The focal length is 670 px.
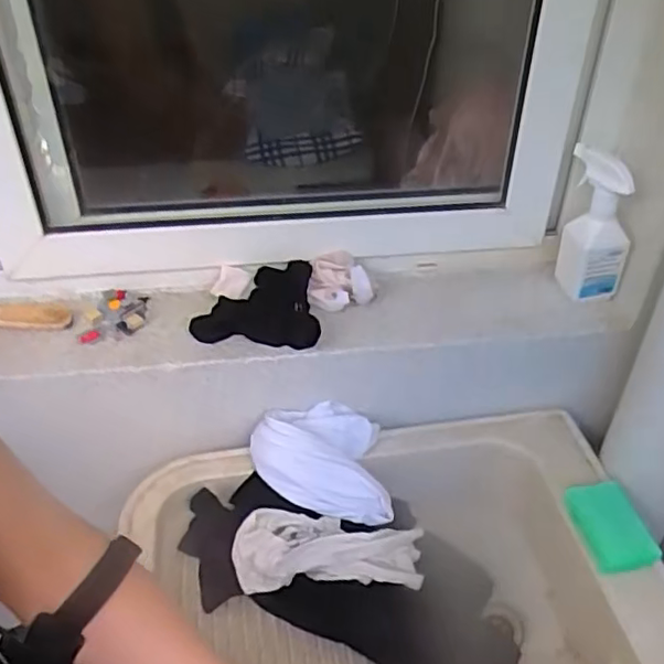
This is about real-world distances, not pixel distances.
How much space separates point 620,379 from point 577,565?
0.244m

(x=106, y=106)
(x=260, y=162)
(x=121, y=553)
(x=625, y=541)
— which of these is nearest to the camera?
(x=121, y=553)

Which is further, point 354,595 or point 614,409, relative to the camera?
point 614,409

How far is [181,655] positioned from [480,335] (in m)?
0.533

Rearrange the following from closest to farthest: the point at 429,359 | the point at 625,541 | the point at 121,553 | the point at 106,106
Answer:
the point at 121,553, the point at 625,541, the point at 429,359, the point at 106,106

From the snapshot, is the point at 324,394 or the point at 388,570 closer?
the point at 388,570

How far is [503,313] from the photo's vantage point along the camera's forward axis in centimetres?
86.8

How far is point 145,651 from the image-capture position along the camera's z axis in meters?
0.440

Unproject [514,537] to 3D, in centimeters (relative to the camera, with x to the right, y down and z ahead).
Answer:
(23.8, 26.9, 87.1)

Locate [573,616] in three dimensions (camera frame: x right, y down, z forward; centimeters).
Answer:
(30.2, 35.6, 83.6)

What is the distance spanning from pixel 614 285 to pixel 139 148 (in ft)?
2.882

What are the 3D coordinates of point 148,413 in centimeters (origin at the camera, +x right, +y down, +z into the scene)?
(-22.4, 9.9, 81.4)

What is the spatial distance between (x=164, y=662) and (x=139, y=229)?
0.520 metres

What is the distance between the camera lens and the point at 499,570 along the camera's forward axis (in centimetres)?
86.7

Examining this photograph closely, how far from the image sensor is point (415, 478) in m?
0.889

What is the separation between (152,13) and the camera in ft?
3.615

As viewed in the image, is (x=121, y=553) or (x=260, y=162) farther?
(x=260, y=162)

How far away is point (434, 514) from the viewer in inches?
34.97

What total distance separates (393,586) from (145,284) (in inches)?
18.93

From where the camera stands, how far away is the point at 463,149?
1.119 meters

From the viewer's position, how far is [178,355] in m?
0.789

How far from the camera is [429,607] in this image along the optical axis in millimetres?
742

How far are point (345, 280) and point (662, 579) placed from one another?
0.489 m
